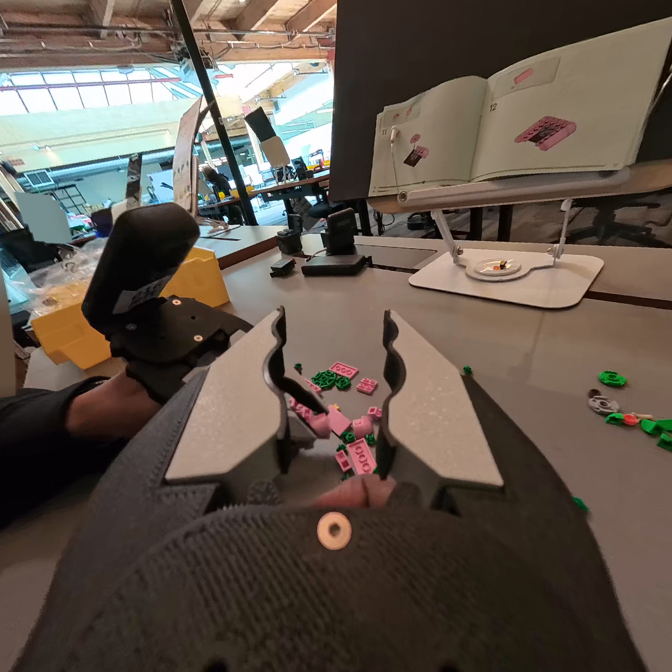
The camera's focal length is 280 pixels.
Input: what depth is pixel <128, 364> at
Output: ~183 mm.
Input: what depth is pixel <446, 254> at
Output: ~529 mm.
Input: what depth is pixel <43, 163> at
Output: ~4766 mm.
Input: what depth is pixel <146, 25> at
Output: ~4714 mm.
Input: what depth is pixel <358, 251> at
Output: ~679 mm.
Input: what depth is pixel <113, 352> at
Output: ~188 mm.
